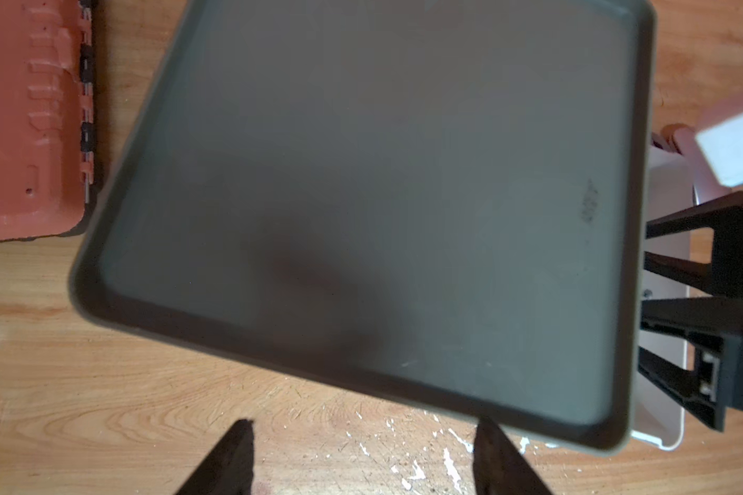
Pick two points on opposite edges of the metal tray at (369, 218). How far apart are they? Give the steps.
True span ≈ 20.2 cm
Opposite edges: (151, 90), (641, 216)
Span in pixels = √((641 − 151)² + (216 − 90)²) = 506 px
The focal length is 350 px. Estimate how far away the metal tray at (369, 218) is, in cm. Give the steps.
Distance from the camera = focal length × true span ÷ span in pixels = 350 × 20.2 ÷ 506 = 14.0 cm
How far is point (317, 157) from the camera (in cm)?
13.7
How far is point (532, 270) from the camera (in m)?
0.144
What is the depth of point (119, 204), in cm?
11.9
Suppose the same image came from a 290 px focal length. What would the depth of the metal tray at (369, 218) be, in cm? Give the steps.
Distance from the camera = focal length × true span ÷ span in pixels = 290 × 20.2 ÷ 506 = 11.6 cm
